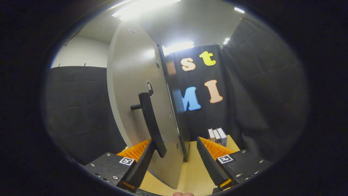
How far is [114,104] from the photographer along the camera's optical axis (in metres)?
0.104

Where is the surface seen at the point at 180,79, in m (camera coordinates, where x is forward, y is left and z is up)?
(1.094, -0.059, 0.326)

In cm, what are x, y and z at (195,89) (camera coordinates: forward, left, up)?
(103.8, -22.8, 17.0)

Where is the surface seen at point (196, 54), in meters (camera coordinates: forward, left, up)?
(1.013, -0.265, 0.717)

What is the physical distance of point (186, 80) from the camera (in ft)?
3.515

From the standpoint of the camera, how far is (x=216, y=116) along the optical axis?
95.9cm

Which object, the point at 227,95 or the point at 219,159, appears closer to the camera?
the point at 219,159

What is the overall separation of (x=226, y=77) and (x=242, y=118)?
0.570m

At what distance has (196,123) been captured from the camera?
103.9 cm

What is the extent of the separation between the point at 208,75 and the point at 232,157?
1.061 metres

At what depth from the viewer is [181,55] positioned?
42.60 inches

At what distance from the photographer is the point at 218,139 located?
0.436 metres

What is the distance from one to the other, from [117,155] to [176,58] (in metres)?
1.293

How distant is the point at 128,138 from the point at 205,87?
1012 mm

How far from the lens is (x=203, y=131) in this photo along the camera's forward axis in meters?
1.013

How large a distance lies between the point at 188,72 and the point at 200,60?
0.254 m

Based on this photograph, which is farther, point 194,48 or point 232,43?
point 194,48

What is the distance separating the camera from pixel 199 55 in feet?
3.282

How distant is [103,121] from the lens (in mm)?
869

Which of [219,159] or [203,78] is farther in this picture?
[203,78]

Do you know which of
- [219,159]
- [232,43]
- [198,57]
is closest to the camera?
[219,159]

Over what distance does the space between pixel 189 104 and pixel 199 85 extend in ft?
0.934

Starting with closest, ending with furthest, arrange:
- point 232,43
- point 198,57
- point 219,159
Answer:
point 219,159, point 232,43, point 198,57
